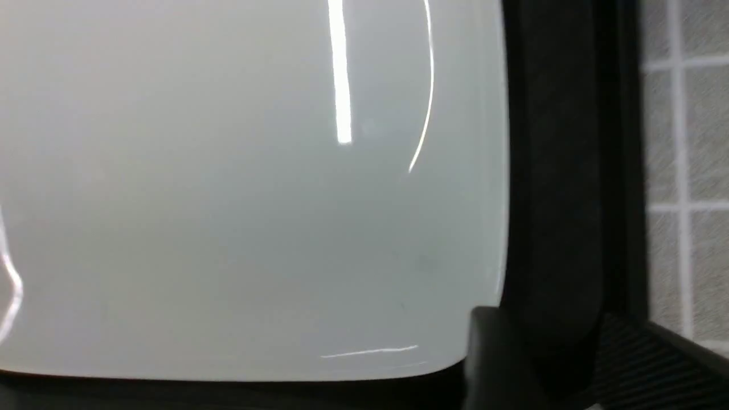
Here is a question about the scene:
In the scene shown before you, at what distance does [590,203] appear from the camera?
0.577 feet

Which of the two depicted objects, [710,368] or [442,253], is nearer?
[710,368]

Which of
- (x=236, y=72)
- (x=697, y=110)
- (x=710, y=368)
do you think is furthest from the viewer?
(x=236, y=72)

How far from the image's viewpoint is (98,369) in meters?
0.214

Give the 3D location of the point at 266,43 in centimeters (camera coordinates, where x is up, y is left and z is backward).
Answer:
(6.3, 3.8, -19.5)

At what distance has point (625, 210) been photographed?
6.69 inches

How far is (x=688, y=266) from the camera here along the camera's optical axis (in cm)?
17.1

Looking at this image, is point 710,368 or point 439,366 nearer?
point 710,368

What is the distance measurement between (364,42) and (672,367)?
14.3 centimetres

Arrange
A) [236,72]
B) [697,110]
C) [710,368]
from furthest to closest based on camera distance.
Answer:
1. [236,72]
2. [697,110]
3. [710,368]

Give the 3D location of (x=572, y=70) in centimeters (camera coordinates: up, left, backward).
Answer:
(4.7, -6.9, -17.4)

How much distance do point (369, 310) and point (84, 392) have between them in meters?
0.123

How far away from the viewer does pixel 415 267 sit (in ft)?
0.622

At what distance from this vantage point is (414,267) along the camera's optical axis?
190 millimetres

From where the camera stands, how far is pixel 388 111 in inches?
7.38

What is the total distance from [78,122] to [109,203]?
1.41 inches

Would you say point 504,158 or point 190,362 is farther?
point 190,362

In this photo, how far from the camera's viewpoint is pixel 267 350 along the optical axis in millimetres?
202

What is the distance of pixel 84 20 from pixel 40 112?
0.043 m

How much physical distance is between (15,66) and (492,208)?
8.07 inches

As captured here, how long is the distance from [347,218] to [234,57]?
7.5 cm

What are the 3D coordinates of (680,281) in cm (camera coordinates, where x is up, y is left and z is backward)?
(-2.3, -10.5, -17.2)

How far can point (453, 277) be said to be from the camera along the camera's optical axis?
0.611ft
